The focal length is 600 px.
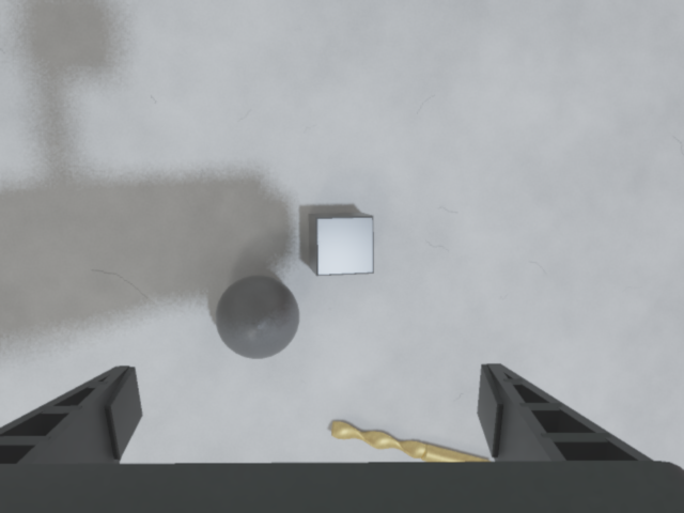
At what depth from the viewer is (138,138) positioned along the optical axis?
304 millimetres

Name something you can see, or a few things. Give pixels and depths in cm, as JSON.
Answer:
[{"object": "cube", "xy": [341, 244], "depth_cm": 30.0}, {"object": "ball", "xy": [257, 316], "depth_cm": 28.4}]

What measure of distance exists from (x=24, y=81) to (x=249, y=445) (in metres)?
0.222

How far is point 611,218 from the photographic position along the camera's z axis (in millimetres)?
358

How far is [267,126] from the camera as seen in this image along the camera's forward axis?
1.032ft

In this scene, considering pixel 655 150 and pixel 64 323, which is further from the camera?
pixel 655 150

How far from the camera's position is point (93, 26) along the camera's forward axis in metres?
0.293

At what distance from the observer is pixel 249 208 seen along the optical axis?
0.319 meters

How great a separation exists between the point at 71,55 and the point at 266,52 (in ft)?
0.314

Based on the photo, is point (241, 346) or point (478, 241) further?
point (478, 241)

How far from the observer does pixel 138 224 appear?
0.309 metres

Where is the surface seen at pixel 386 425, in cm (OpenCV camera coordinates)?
(2.6, 9.9, 34.9)

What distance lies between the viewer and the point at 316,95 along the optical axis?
317mm

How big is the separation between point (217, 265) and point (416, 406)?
0.142m

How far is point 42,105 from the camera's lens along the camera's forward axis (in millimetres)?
294

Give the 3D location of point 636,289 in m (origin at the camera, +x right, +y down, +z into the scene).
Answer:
(0.181, 0.020, 0.367)

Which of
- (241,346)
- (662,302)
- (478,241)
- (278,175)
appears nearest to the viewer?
(241,346)

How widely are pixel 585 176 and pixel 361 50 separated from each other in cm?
15.1
